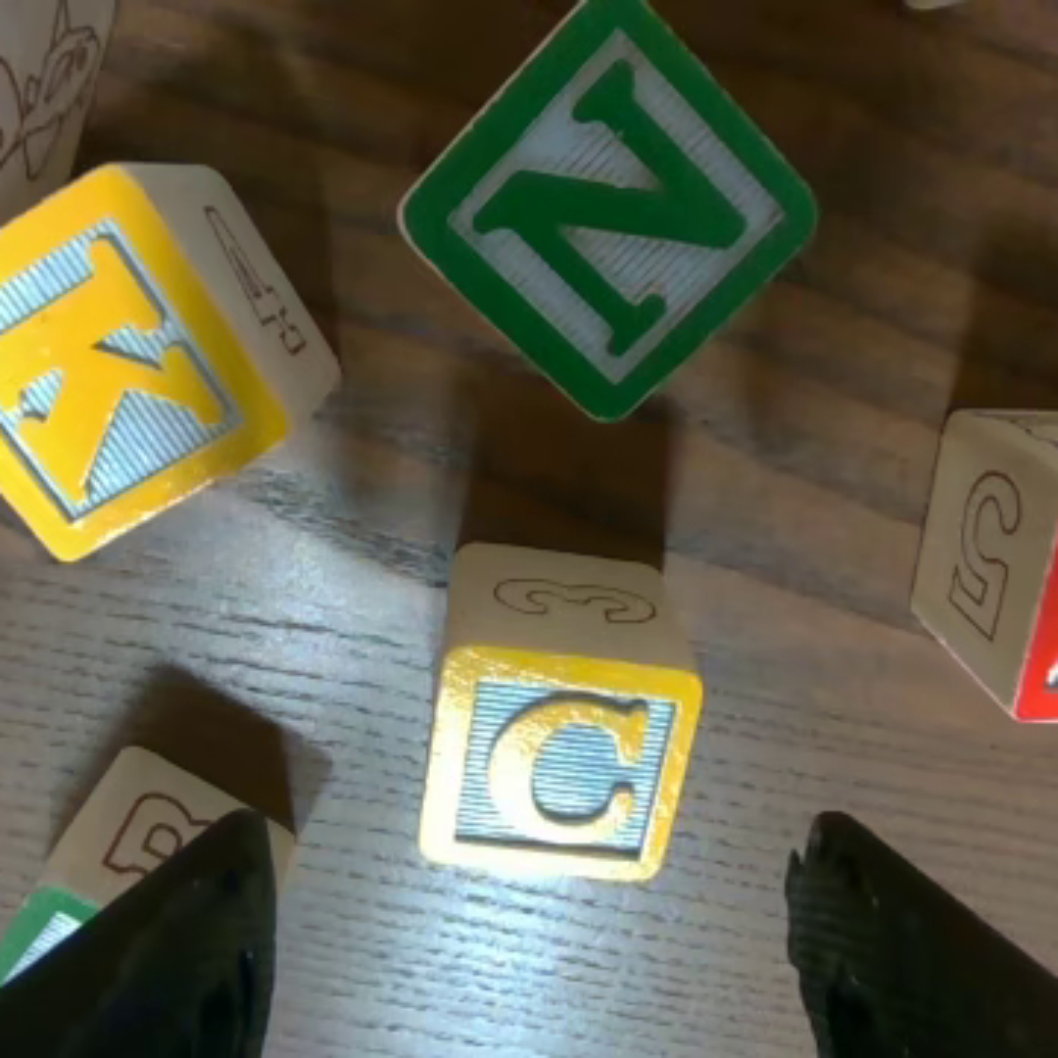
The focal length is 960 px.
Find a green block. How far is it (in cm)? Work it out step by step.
Position in the image: (609, 216)
Endpoints: (495, 323), (725, 92)
Span in the image = sqrt((725 - 495)^2 + (323 - 92)^2) = 326 px
True span ≈ 2.9 cm
Depth = focal length * true span / span in the image = 960 * 2.9 / 326 = 8.5 cm
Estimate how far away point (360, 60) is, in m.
0.111
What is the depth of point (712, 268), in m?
0.090
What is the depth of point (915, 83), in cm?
11.4
